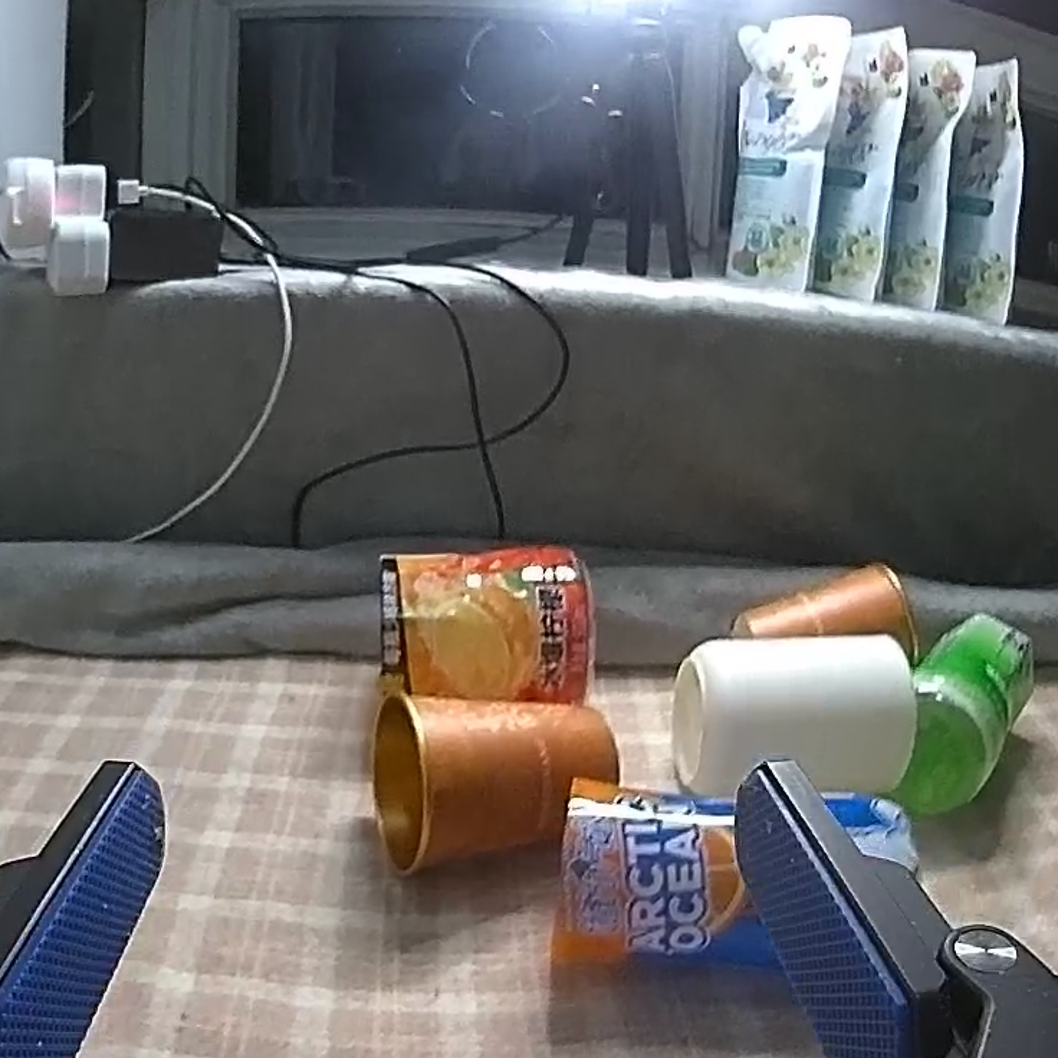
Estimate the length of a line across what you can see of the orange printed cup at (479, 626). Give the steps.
True size ≈ 9.4 cm
Edges: (381, 626), (592, 626)
Apparent size = 592 - 381 = 211 px
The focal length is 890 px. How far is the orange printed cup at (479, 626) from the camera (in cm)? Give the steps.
Depth = focal length · true size / apparent size = 890 · 9.4 / 211 = 39.6 cm
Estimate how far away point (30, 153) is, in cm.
64.4
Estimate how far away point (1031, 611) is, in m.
0.458
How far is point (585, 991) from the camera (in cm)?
27.6
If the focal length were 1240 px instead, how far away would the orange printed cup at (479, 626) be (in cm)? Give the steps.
Depth = focal length · true size / apparent size = 1240 · 9.4 / 211 = 55.2 cm
